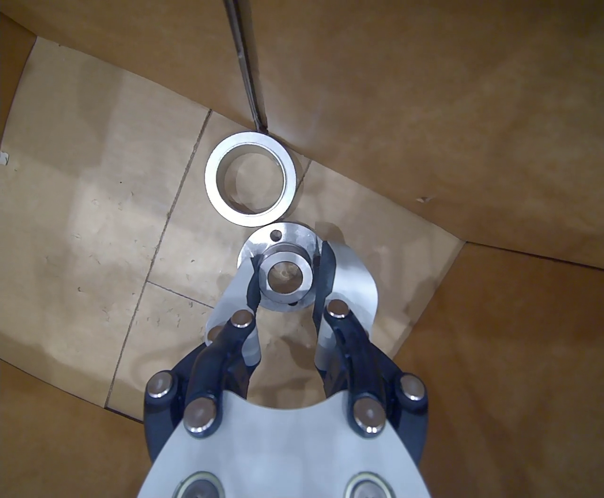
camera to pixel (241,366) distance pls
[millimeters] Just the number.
78
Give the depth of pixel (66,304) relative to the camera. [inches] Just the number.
5.6
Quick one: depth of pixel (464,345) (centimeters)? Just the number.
11.4
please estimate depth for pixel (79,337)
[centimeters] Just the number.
14.6
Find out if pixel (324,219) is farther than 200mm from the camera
no
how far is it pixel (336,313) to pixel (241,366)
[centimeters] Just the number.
3.7
